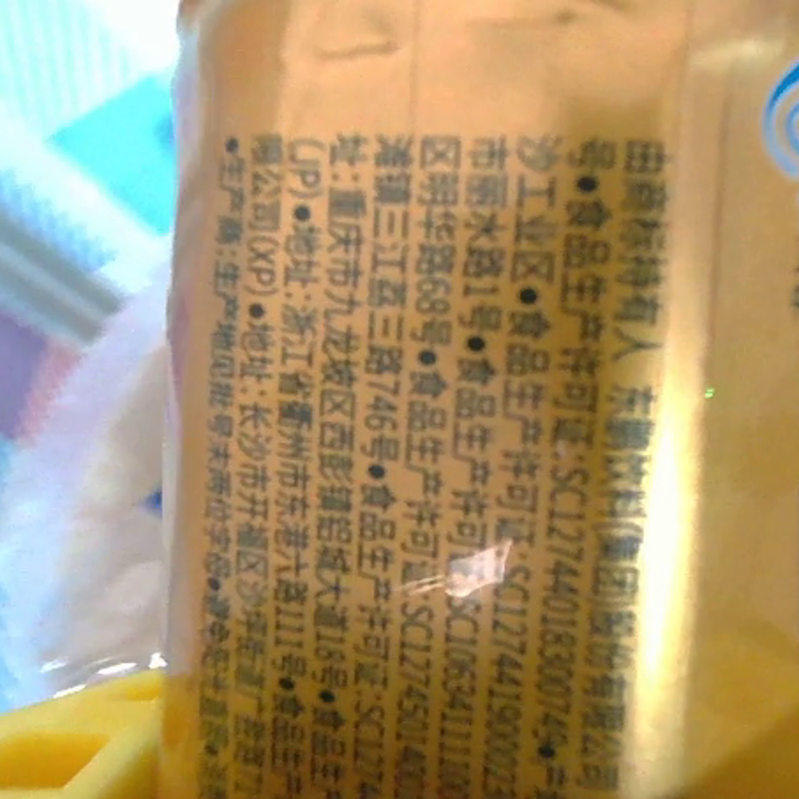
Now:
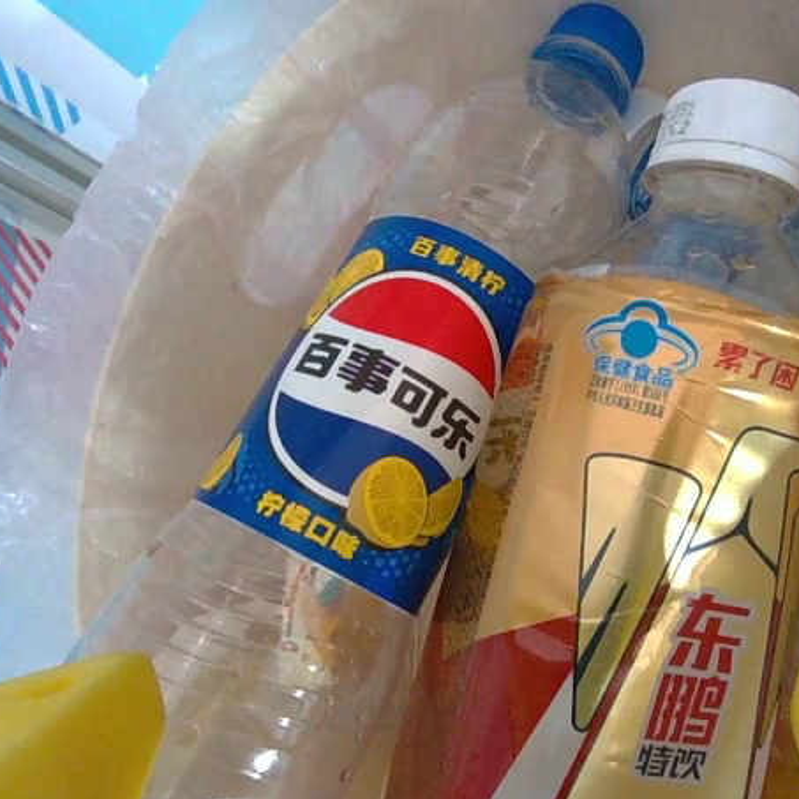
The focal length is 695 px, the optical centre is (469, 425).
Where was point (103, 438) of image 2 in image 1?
[91, 475]
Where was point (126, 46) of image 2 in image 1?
[149, 220]
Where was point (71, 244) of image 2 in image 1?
[91, 353]
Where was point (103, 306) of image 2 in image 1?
[105, 393]
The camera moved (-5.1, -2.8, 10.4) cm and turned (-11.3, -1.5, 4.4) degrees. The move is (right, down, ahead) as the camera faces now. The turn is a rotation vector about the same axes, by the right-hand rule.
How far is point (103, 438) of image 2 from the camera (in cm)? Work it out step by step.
In image 1: (91, 475)
Lens distortion: small
Corrected for the turn = (91, 475) rotated by (11.3, 1.5, -4.4) degrees = (113, 366)
Shift in y = 366 - 438 = -72 px
Pixels from centre = 366 - 425 = -59 px
Depth = (focal length × move down - pixels from centre × move ahead) / shift = (695 × (-2.8) - (-59) × 10.4) / (-72) = (-1946 - (-613.6)) / (-72) = -1332.4 / (-72) = 18.5 cm
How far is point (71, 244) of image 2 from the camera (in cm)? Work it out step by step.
In image 1: (91, 353)
Lens distortion: small
Corrected for the turn = (91, 353) rotated by (11.3, 1.5, -4.4) degrees = (91, 242)
Shift in x = 91 - 71 = 20 px
Pixels from centre = 91 - 469 = -378 px
Depth = (focal length × move right - pixels from centre × move ahead) / shift = (695 × (-5.1) - (-378) × 10.4) / 20 = (-3544.5 - (-3931.2)) / 20 = 386.7 / 20 = 19.3 cm
